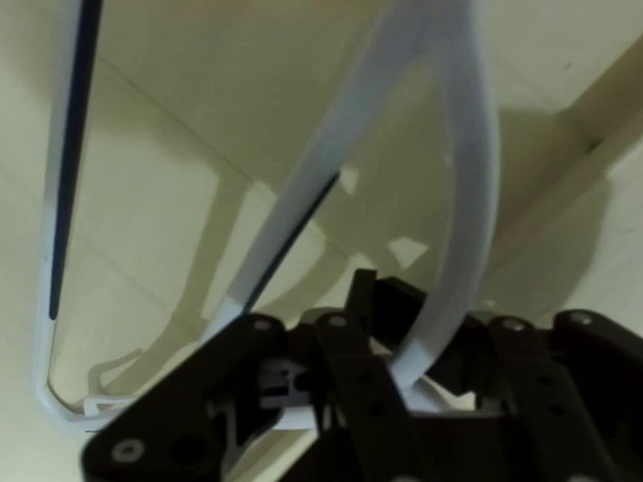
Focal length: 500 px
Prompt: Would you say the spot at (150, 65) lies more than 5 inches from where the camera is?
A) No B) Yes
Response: B) Yes

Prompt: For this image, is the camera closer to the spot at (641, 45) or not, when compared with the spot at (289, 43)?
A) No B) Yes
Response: B) Yes

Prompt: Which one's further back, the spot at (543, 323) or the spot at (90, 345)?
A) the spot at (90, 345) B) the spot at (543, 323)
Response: A) the spot at (90, 345)

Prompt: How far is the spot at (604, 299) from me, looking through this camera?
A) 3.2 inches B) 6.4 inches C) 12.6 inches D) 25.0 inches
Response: B) 6.4 inches

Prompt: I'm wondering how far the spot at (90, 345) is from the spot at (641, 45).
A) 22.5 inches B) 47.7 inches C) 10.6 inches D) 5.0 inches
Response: C) 10.6 inches

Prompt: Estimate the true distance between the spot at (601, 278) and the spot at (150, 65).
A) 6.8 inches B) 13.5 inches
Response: A) 6.8 inches

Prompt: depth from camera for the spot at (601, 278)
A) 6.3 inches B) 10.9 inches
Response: A) 6.3 inches

